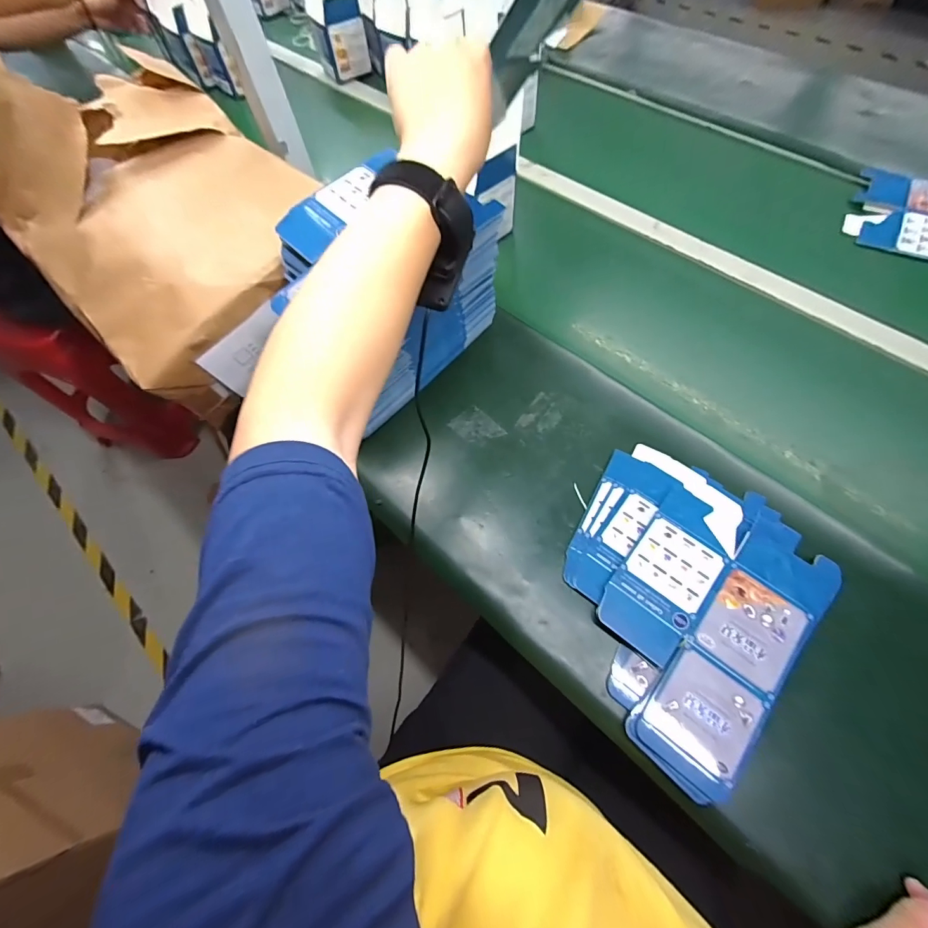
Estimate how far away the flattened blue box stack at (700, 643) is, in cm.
41.5
